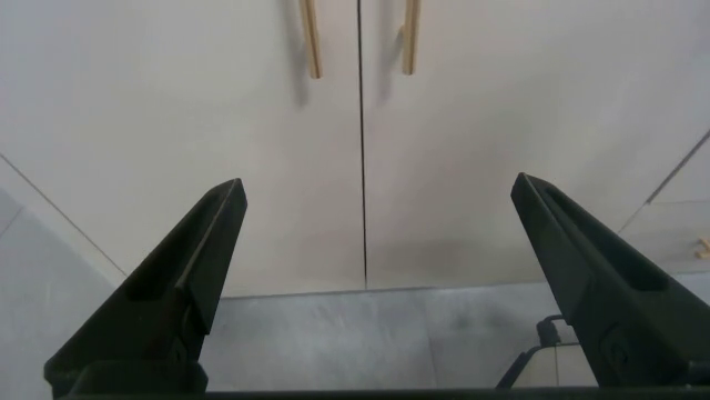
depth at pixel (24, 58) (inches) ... 13
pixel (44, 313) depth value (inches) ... 20
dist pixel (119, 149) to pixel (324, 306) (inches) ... 22
